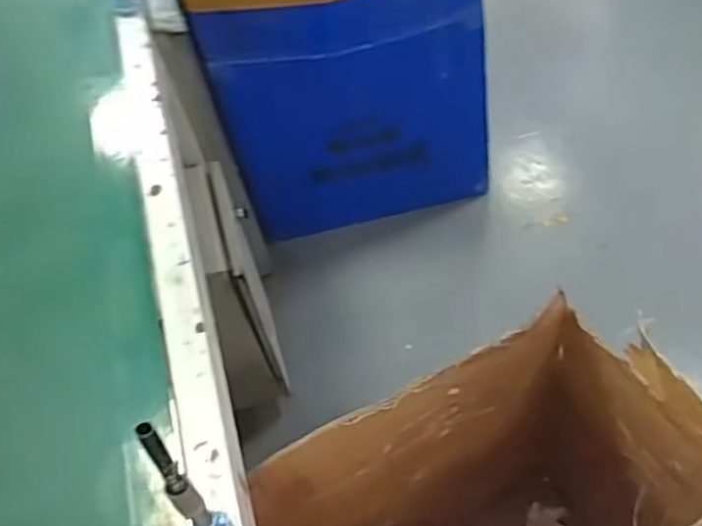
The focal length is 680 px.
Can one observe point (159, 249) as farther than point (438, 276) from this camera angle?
No

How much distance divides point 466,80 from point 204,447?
120.1 centimetres

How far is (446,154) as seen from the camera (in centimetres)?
173.3

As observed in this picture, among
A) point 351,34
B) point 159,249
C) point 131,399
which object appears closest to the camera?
point 131,399

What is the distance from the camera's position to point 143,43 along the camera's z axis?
1217mm

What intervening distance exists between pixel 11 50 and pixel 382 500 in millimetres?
1159

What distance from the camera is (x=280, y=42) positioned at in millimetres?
1527

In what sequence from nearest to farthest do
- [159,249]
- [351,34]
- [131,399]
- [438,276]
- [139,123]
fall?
1. [131,399]
2. [159,249]
3. [139,123]
4. [351,34]
5. [438,276]

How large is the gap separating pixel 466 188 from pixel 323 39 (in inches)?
22.01

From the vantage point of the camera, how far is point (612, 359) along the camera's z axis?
843mm

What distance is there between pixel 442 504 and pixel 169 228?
2.183 ft

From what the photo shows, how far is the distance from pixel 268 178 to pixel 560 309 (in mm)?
1001

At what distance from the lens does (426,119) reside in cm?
165.1

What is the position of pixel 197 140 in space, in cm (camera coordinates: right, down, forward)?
(-26.7, -21.5, 140.8)

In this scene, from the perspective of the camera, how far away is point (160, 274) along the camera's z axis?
0.845 metres

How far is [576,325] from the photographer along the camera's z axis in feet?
2.909

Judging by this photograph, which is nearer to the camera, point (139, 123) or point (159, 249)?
point (159, 249)

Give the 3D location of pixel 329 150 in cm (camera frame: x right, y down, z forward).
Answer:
(-3.2, -25.1, 168.3)

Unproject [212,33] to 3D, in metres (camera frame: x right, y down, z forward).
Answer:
(-0.252, -0.438, 1.522)

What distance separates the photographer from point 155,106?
1092mm

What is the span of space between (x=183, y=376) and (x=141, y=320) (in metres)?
0.124

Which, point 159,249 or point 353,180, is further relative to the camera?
point 353,180

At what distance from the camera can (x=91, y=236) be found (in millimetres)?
937
